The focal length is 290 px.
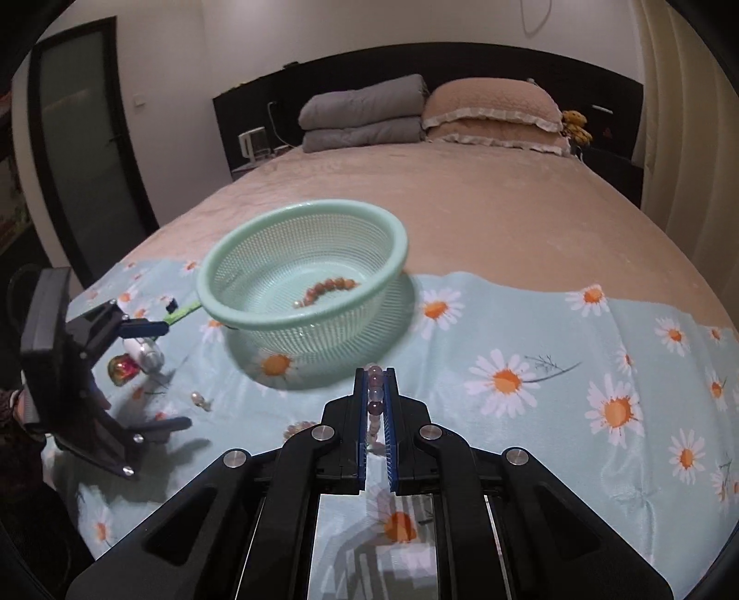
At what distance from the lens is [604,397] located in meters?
0.161

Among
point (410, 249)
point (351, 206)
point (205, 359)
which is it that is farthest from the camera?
point (410, 249)

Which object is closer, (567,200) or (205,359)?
(205,359)

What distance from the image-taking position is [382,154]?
92.8 cm

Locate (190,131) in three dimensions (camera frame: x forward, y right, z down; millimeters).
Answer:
(1527, -1347, -1332)

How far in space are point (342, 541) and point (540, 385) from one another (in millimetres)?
182

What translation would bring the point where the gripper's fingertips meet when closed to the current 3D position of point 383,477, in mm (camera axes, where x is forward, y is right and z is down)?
(37, 9, 78)

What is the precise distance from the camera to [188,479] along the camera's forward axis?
16.3cm

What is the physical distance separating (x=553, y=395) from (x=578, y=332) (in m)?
0.079

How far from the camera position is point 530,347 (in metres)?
0.218

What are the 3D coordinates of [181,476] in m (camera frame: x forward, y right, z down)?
(0.164, -0.153, 0.139)

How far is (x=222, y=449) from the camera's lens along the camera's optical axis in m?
0.189

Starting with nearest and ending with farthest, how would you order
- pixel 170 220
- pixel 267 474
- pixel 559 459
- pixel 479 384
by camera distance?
pixel 267 474 < pixel 559 459 < pixel 479 384 < pixel 170 220

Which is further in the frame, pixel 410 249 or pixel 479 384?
pixel 410 249

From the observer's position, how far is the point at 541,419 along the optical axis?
0.169 metres

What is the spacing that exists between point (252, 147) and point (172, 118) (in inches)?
30.00

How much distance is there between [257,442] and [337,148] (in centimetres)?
132.8

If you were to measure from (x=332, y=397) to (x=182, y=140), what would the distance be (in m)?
2.268

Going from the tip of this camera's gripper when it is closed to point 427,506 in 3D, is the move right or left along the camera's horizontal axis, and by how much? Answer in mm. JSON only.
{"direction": "right", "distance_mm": 37}

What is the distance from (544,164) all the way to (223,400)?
1.061 m

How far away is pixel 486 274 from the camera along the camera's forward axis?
309 millimetres

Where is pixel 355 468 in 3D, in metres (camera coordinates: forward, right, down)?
(0.065, -0.003, 0.042)

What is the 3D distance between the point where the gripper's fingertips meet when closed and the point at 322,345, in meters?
0.122

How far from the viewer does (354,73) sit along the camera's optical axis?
1.271 m

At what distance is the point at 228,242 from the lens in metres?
0.290

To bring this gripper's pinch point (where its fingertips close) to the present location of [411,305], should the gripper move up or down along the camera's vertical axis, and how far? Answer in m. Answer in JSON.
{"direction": "up", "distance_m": 0.038}

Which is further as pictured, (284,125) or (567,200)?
(284,125)
